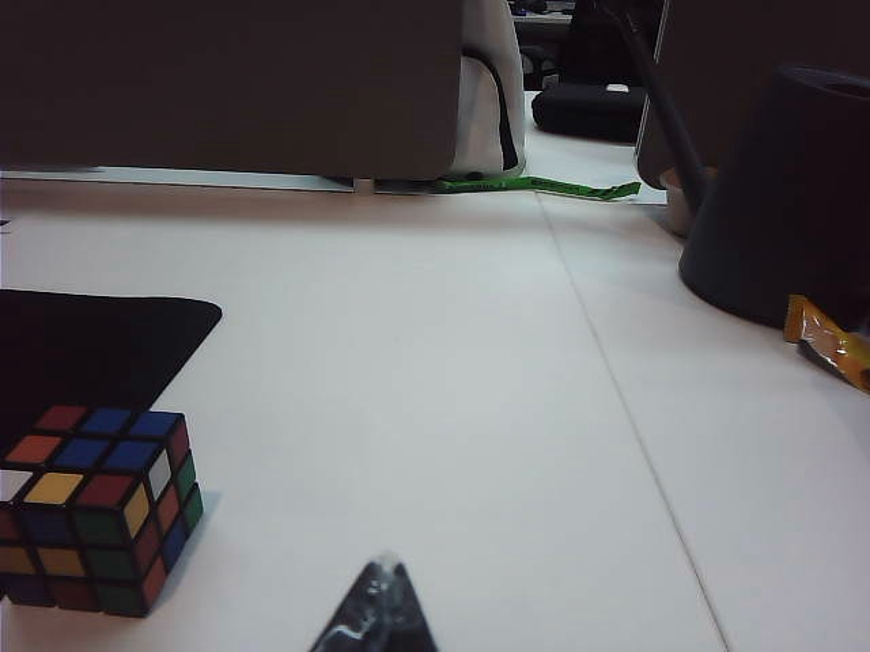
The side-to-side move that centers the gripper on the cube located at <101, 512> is 11.3 centimetres left.
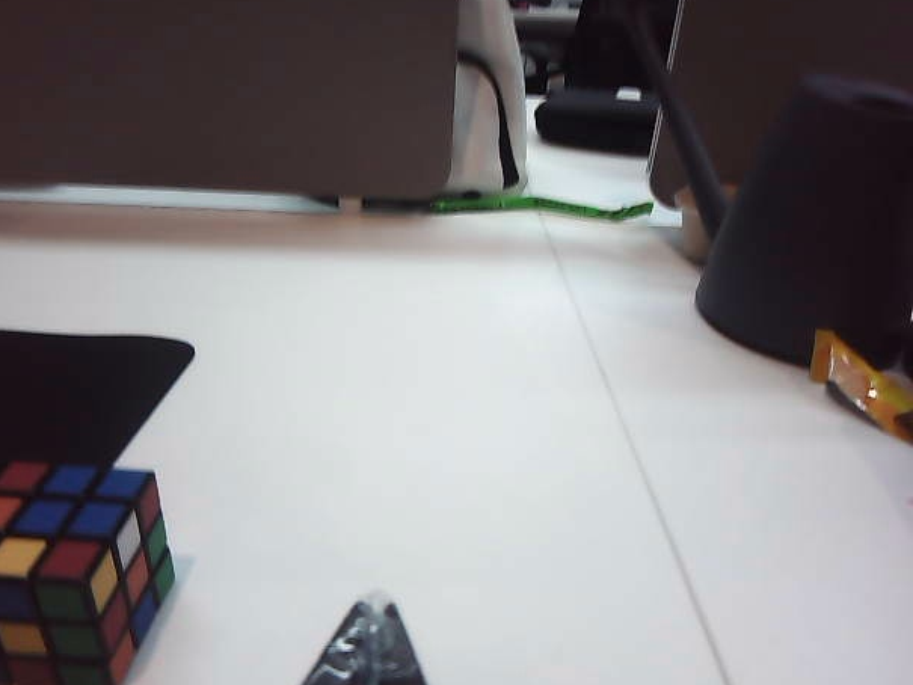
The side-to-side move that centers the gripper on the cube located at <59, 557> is 12.0 centimetres left.
